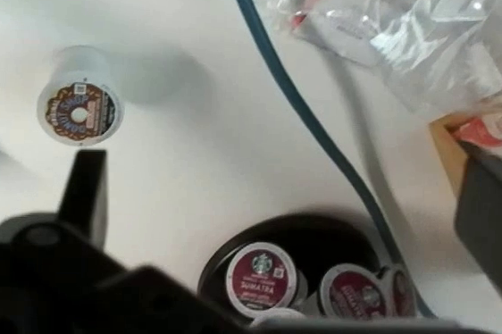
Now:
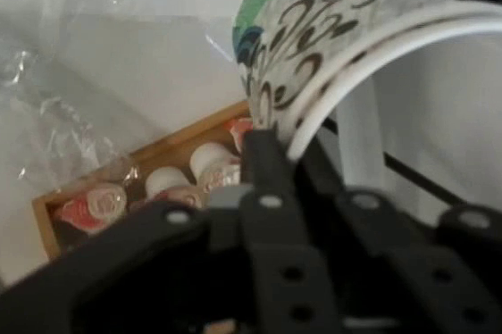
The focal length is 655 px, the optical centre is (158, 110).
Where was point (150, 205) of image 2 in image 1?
on the gripper
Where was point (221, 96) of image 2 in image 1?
out of view
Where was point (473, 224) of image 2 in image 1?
on the gripper
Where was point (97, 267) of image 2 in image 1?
on the gripper
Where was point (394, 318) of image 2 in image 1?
on the gripper
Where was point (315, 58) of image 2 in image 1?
out of view
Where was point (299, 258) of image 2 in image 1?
on the gripper
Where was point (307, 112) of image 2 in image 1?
out of view
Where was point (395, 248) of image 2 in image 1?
on the gripper
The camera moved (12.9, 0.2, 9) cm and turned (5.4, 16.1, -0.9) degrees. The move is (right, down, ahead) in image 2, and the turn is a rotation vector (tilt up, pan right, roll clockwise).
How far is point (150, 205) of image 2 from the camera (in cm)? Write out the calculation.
In image 1: it moves with the camera, so can't triangulate
Estimated depth: about 12.4 cm
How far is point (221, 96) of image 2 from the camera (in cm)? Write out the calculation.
In image 1: out of view, so can't triangulate
Estimated depth: about 40.2 cm
